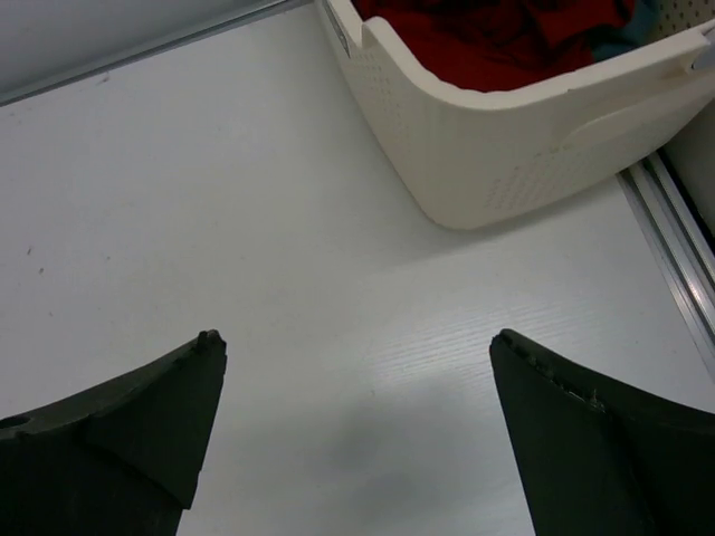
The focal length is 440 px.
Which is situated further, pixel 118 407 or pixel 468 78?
pixel 468 78

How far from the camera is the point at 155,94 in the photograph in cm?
45.1

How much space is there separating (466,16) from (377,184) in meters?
0.150

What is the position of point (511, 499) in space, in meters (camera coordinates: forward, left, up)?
(0.317, -0.113, -0.169)

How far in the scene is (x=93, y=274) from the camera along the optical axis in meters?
0.409

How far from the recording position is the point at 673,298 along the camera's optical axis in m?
0.336

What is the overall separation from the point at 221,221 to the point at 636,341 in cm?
36.1

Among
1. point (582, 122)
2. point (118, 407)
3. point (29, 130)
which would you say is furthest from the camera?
point (29, 130)

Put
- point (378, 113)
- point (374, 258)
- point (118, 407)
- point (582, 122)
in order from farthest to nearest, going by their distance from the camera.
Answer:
point (374, 258)
point (378, 113)
point (582, 122)
point (118, 407)

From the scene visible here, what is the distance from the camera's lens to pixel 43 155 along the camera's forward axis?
17.79 inches

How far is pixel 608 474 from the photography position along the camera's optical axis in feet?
0.257

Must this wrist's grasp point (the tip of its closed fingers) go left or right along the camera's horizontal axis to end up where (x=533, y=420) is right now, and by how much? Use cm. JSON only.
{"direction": "right", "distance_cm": 4.8}

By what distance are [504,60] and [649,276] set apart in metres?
0.205

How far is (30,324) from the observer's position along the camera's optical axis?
1.329ft

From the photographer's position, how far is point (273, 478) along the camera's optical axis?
342 millimetres

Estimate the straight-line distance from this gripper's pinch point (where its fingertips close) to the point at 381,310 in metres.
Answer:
0.216

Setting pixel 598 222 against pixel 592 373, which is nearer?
pixel 592 373

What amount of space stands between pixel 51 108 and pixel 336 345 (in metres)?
0.402

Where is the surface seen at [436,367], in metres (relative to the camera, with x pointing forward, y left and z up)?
(0.346, -0.063, -0.078)

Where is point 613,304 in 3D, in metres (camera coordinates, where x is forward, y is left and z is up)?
(0.339, -0.202, -0.027)

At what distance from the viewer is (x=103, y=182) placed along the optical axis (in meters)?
0.433

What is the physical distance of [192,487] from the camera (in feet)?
0.392

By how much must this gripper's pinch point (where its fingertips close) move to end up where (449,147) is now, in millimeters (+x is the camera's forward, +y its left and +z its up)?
(102, -55, 93)

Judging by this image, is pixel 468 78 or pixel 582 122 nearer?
pixel 582 122

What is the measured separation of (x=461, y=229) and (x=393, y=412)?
160 mm

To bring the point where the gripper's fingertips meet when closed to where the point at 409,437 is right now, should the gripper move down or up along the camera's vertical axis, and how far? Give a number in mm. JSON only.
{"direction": "down", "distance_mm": 107}

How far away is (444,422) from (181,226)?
11.41 inches
